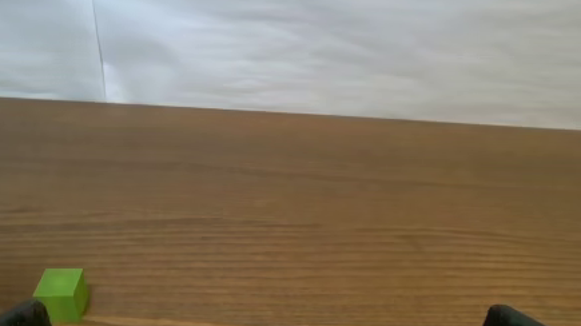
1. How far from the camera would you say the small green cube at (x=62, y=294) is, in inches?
Estimated at 10.8 in.
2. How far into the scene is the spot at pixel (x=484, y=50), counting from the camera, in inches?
24.1 in, roughly.
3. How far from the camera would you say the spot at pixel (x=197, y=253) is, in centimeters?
About 36.4 cm from the camera.
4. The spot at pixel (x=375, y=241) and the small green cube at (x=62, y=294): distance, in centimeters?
Straight line: 26.1 cm.
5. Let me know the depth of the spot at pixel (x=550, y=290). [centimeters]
About 36.4 cm.
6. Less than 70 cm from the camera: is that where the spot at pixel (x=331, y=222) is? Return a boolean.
true
